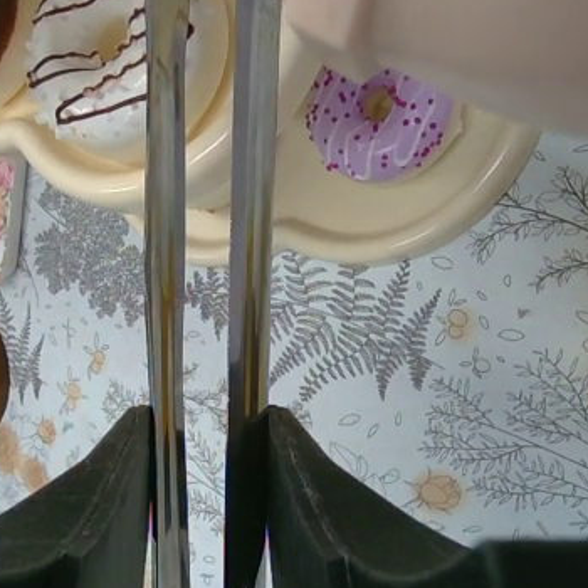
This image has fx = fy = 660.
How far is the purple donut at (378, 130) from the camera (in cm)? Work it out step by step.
Real span ≈ 6.8 cm
Opposite edges: (306, 123), (459, 127)
Span in the image = √((459 - 306)² + (127 - 123)²) = 153 px
Depth = focal length × real span / span in the image = 660 × 6.8 / 153 = 29.3 cm
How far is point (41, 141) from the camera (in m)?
0.241
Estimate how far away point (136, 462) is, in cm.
11.0
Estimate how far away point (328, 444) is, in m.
0.349
